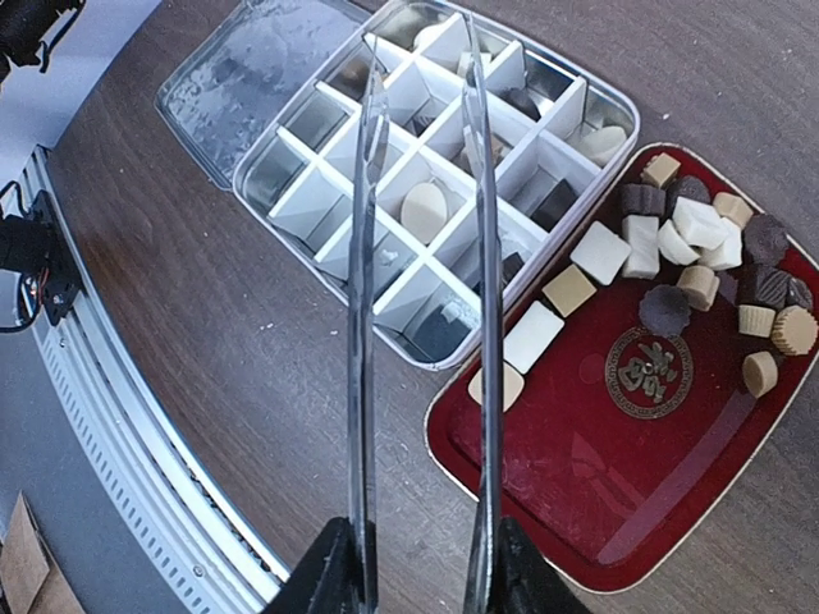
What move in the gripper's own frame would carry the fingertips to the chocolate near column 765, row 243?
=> Move 7.8 inches right, 1.7 inches up and 5.0 inches forward.
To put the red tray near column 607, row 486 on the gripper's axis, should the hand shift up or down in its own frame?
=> In the end effector's frame, the vertical direction toward the red tray near column 607, row 486 is down.
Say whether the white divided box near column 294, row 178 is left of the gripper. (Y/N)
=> Y
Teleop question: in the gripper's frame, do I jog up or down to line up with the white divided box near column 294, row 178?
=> In the gripper's frame, the vertical direction toward the white divided box near column 294, row 178 is up.
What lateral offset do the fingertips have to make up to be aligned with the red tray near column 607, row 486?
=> Estimate: 4.3 inches right.
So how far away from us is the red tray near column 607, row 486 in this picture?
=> Its depth is about 8.7 inches.
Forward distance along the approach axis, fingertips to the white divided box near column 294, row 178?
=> The white divided box near column 294, row 178: 8.4 inches.
